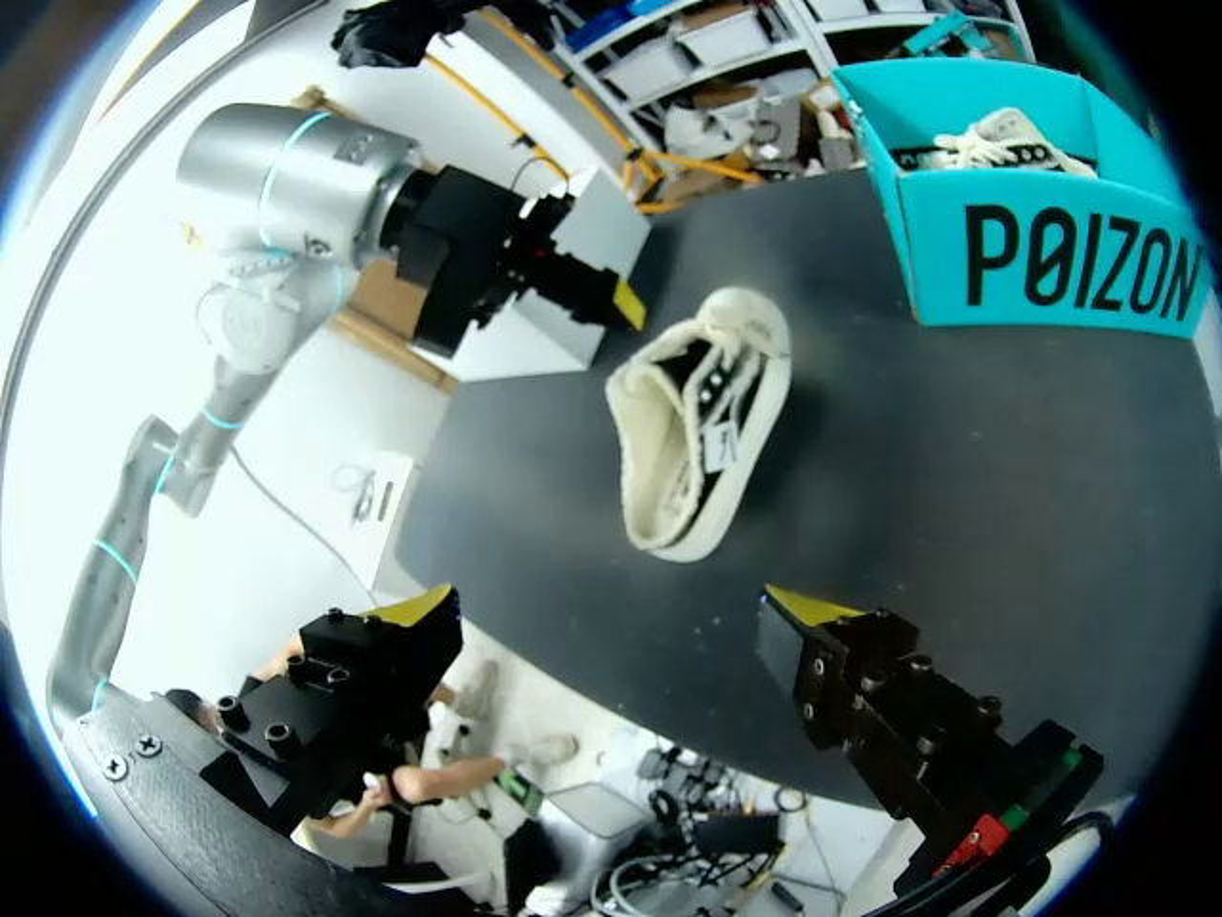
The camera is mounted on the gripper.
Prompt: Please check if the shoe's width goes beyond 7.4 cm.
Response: Yes.

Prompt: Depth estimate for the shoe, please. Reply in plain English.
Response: Estimated at 28.1 cm.

